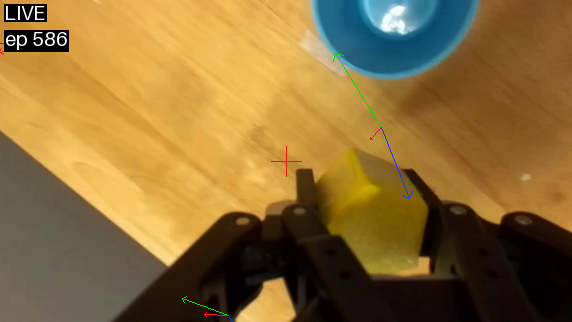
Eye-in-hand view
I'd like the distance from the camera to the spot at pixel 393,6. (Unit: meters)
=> 0.252m
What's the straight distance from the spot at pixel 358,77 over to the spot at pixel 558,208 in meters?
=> 0.180m
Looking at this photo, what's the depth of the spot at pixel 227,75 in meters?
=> 0.327m
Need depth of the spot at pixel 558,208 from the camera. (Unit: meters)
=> 0.274m
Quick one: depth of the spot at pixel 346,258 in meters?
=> 0.093m
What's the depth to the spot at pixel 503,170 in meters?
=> 0.277m
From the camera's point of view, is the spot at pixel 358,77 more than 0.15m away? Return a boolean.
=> true
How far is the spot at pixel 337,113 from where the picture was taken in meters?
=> 0.305m
